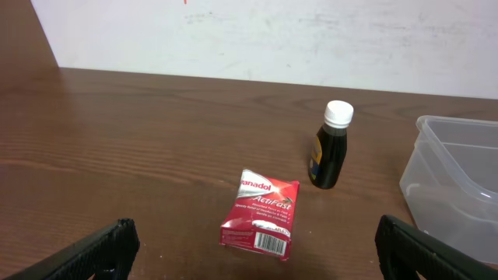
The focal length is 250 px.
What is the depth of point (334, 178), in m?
0.320
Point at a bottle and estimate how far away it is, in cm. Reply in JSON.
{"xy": [331, 139], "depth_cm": 28.5}
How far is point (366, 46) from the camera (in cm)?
51.8
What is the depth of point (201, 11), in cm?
50.5
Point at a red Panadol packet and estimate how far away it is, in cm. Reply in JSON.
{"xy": [257, 226], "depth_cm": 24.1}
